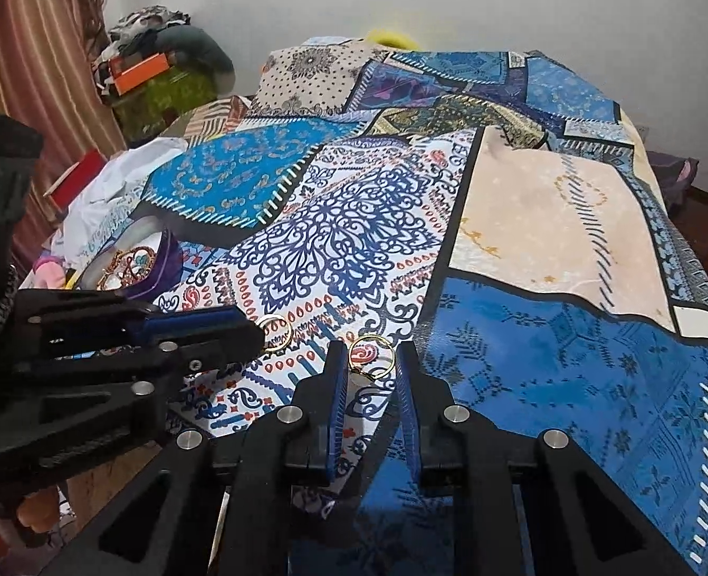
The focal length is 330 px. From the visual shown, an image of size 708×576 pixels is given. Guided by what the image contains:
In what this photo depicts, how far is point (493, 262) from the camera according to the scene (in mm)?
171

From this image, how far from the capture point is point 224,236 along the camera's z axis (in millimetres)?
272

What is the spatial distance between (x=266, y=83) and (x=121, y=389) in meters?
0.69

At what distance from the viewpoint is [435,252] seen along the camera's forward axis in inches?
6.98

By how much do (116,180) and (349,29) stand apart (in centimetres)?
115.5

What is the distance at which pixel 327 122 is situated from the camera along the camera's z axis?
43.8cm

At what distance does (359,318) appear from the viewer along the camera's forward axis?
154mm

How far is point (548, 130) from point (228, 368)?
0.50 metres

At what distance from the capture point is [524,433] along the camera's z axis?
0.330 ft

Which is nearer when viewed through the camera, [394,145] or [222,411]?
[222,411]

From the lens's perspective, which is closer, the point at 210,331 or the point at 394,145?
the point at 210,331

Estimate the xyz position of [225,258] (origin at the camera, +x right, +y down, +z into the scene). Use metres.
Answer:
(-0.081, -0.017, 0.192)

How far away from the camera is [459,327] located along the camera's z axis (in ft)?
0.47

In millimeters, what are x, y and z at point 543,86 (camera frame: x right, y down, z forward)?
(377, -398, 477)

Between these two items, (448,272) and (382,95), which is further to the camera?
(382,95)

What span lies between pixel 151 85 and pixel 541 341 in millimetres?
1724

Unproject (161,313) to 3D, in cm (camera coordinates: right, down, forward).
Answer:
(-8.9, 1.3, 13.1)

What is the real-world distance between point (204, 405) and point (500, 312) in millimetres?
141

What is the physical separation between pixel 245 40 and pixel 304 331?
1.77 metres

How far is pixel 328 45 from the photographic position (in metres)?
0.57

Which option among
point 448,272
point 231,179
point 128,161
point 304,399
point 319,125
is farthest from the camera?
point 128,161

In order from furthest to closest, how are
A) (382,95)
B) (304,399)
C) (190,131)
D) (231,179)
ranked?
1. (190,131)
2. (382,95)
3. (231,179)
4. (304,399)

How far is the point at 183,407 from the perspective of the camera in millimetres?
124
